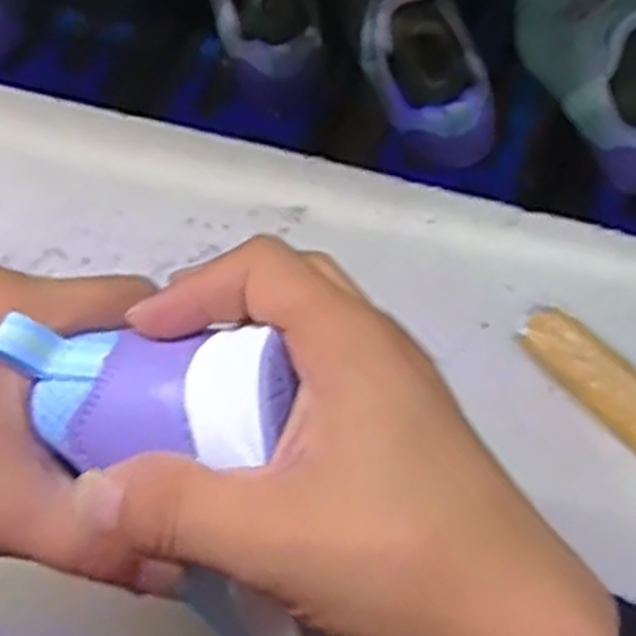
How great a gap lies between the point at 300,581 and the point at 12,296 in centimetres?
12.8

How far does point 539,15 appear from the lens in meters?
0.580

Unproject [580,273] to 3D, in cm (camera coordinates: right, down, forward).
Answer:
(13.6, -2.3, 45.5)

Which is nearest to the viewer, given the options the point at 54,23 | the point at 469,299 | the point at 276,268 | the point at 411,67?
the point at 276,268

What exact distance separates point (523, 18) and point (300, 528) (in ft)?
1.537

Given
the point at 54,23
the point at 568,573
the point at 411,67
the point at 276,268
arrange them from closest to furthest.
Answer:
1. the point at 568,573
2. the point at 276,268
3. the point at 411,67
4. the point at 54,23

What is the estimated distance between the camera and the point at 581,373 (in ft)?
1.356

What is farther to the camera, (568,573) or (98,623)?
(98,623)

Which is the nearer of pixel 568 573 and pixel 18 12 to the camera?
pixel 568 573

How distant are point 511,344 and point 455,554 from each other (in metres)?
0.238

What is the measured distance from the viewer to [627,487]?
0.402m

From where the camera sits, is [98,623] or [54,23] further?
[54,23]

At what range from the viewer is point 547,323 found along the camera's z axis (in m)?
0.423

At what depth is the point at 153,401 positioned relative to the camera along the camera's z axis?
0.865 feet

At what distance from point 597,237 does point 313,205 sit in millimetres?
153

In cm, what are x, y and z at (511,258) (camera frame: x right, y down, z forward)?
(10.1, -3.1, 46.1)

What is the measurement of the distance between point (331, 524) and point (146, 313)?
8.9 cm

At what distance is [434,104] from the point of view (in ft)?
1.662

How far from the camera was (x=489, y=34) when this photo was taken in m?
0.672

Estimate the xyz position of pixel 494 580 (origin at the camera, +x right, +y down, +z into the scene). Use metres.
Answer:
(0.043, 0.063, 0.218)

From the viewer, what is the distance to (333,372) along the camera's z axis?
24.2cm

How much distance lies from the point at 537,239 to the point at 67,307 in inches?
10.38

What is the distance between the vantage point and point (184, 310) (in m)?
0.270
